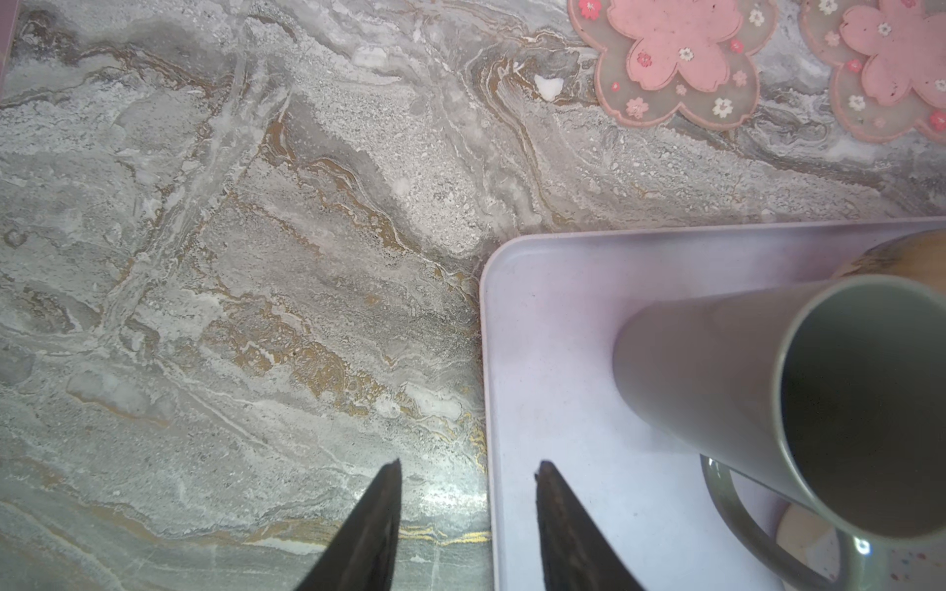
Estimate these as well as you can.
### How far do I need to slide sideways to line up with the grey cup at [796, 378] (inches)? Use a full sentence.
Seen from the wrist camera, the grey cup at [796, 378] is offset from the fingertips by 7 inches to the right.

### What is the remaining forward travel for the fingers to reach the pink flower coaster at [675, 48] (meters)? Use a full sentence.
Counting only the direction the gripper points, the pink flower coaster at [675, 48] is ahead of the jaw tips by 0.23 meters.

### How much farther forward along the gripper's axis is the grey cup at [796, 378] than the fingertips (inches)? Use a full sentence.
Looking down the gripper's axis, the fingertips are behind the grey cup at [796, 378] by 3 inches.

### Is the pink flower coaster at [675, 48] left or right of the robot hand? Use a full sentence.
The side of the gripper that the pink flower coaster at [675, 48] is on is the right.

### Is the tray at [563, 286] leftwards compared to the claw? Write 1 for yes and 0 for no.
0

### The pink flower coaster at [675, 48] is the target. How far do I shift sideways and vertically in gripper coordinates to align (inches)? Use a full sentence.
In gripper coordinates, pointing the fingers straight at the pink flower coaster at [675, 48] calls for a shift of 6 inches to the right and 5 inches up.

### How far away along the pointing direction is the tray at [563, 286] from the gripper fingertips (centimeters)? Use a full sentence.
Measured along the approach axis, the fingertips are short of the tray at [563, 286] by 14 centimeters.

